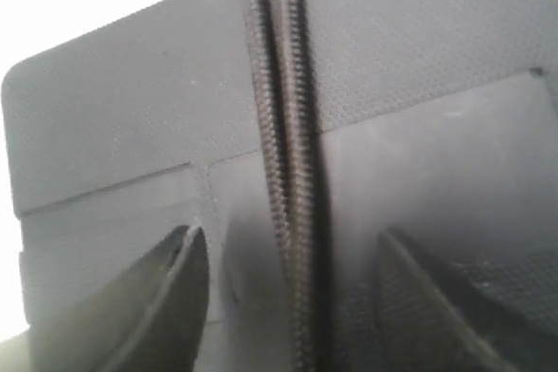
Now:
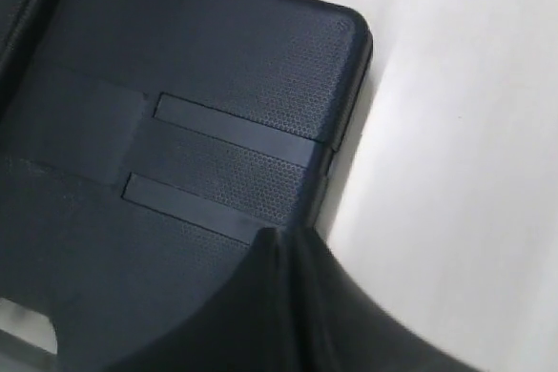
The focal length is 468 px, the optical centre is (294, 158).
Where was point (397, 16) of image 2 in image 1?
out of view
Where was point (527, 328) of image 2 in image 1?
out of view
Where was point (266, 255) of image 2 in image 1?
on the gripper
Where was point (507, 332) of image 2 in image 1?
out of view
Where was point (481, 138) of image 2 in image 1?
out of view
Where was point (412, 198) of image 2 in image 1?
out of view
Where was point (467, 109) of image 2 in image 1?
out of view
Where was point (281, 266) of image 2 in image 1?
on the gripper
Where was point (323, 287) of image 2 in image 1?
on the gripper
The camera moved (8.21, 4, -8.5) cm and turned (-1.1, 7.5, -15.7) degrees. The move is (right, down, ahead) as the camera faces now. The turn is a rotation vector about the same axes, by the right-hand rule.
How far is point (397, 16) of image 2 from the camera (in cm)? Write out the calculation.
Match in image 1: out of view, so can't triangulate
Depth by eye ≈ 24.8 cm
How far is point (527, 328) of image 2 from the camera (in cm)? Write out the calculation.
Match in image 1: out of view, so can't triangulate
Depth by eye ≈ 21.9 cm
